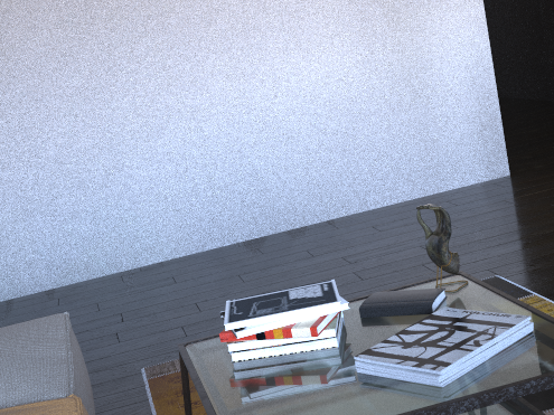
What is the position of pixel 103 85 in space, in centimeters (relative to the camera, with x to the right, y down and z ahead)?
(-90, -63, 512)

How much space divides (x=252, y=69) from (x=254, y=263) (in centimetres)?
109

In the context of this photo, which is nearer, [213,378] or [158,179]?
[213,378]

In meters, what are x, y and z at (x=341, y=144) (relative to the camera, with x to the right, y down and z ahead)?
(0.35, -0.34, 5.45)

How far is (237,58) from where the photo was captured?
5258mm

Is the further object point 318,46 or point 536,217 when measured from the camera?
point 318,46

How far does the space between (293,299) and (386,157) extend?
3.30 m

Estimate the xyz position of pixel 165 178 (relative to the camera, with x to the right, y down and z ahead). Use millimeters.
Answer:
(-596, -154, 5261)

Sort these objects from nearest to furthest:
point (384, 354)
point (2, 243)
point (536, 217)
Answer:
point (384, 354) < point (536, 217) < point (2, 243)

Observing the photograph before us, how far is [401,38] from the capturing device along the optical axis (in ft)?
17.8

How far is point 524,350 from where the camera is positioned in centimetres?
197

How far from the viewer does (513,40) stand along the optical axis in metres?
8.68

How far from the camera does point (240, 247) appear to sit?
17.3ft

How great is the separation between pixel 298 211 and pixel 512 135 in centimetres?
221

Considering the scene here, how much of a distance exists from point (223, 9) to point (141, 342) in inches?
80.2

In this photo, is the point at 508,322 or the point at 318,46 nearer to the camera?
the point at 508,322

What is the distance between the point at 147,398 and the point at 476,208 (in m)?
2.36

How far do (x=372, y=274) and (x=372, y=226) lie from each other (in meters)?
0.91

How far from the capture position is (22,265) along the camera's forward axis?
16.9ft

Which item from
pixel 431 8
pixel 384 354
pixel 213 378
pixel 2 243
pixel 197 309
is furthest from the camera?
pixel 431 8

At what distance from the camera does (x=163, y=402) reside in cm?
321

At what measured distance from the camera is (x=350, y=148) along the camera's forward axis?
17.9 ft

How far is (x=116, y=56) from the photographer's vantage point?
512cm
